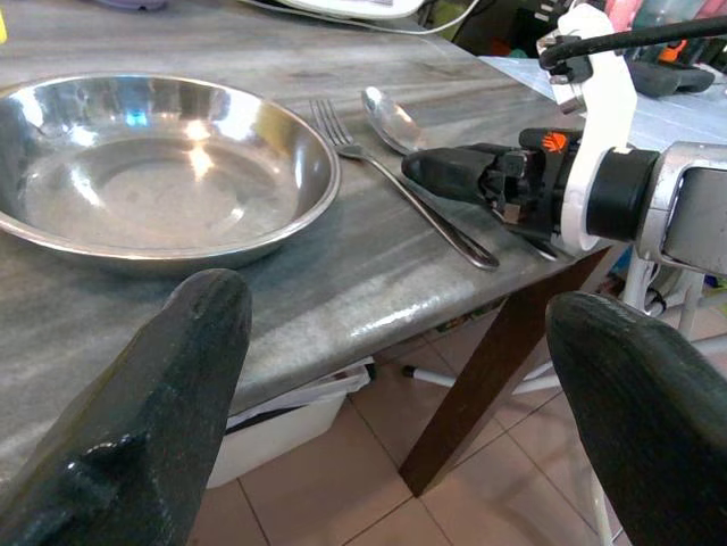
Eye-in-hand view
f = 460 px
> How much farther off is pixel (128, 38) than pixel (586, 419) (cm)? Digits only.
28.6
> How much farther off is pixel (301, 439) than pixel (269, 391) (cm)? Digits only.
67.6
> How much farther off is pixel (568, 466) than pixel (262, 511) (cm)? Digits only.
16.6
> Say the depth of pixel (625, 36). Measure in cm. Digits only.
17.8
